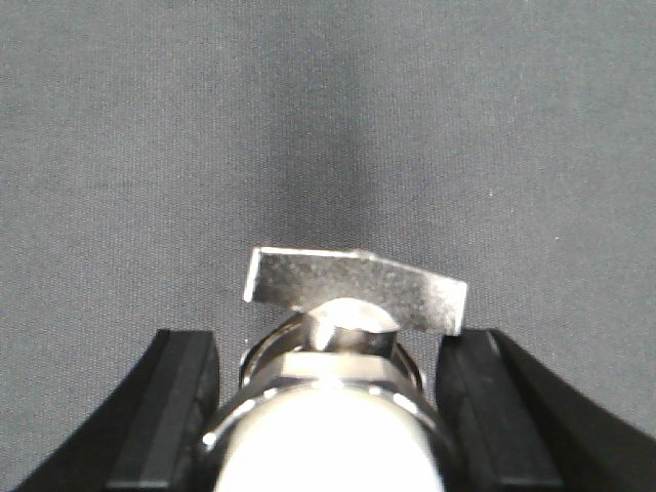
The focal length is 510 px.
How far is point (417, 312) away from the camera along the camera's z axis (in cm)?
10.3

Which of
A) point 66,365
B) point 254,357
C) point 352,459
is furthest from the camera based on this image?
point 66,365

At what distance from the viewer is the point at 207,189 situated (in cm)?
31.9

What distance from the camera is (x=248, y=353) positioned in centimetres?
15.3

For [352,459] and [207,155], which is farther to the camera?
[207,155]

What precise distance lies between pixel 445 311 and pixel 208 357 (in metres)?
0.049

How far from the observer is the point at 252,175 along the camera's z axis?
0.321 m

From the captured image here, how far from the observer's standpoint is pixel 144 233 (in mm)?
314

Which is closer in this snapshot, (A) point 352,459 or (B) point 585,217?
(A) point 352,459

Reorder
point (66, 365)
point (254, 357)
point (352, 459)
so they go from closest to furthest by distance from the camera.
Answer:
1. point (352, 459)
2. point (254, 357)
3. point (66, 365)

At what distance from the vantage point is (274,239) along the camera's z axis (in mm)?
314

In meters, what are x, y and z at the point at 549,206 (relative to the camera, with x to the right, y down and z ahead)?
(0.137, -0.014, 0.314)

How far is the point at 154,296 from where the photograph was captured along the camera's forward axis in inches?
12.17

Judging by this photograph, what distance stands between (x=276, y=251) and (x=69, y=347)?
25.6cm

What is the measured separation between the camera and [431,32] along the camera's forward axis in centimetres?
33.5

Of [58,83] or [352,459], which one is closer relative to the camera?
[352,459]

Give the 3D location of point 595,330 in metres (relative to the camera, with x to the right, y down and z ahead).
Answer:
(0.157, 0.059, 0.302)

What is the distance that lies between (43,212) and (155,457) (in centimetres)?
28.5

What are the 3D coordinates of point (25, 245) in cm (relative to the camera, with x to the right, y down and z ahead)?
(-18.3, 1.0, 31.1)

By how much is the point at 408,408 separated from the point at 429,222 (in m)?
0.235

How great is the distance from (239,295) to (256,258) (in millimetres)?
214

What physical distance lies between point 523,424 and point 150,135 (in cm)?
29.5

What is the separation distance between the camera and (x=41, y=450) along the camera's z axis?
29.4 cm
